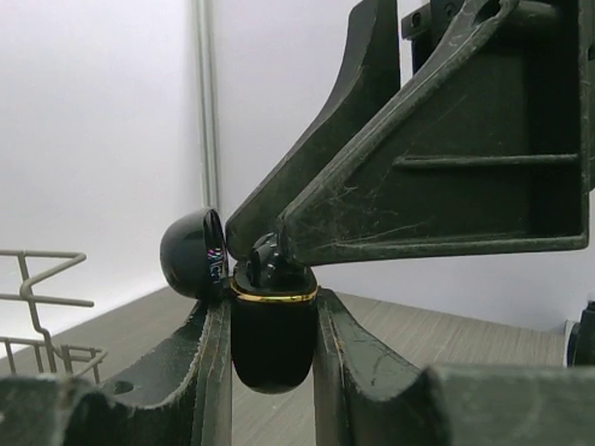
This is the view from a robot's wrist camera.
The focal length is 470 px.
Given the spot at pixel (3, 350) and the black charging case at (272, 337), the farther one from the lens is the spot at pixel (3, 350).
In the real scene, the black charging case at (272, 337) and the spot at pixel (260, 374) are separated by 1.2 cm, point to point.
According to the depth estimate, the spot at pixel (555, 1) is 12.7 cm from the camera.
